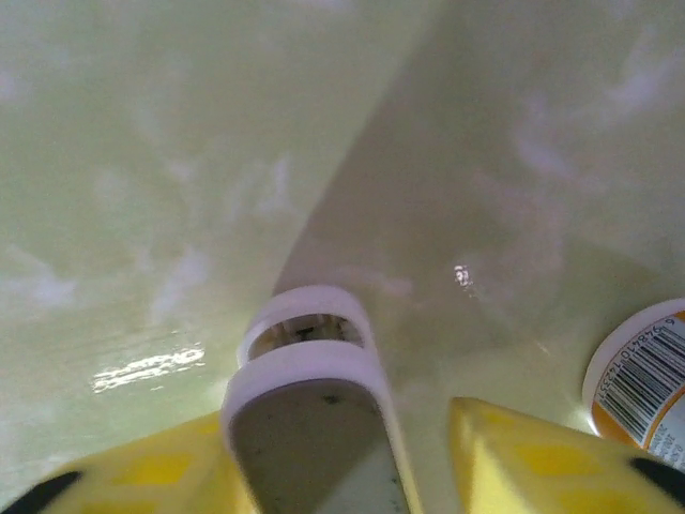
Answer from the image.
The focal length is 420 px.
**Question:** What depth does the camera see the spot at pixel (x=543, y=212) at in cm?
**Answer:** roughly 9.8 cm

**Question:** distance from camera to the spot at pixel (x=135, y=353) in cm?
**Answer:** roughly 10.2 cm

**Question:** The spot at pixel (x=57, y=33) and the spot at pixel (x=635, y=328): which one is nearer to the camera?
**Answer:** the spot at pixel (x=57, y=33)

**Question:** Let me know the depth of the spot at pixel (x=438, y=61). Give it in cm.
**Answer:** roughly 8.6 cm

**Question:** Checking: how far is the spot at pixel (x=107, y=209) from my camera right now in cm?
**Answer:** roughly 9.0 cm

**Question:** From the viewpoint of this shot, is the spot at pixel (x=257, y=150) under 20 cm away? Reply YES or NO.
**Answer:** YES

